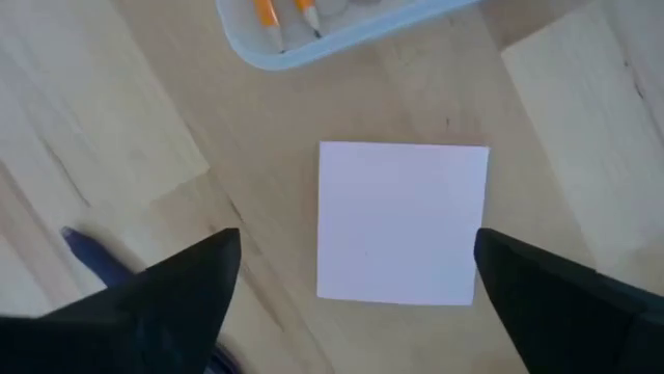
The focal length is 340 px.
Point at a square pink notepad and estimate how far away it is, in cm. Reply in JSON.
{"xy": [402, 190], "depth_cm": 15.7}
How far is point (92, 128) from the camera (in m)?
0.166
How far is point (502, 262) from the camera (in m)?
0.094
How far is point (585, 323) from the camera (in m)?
0.068
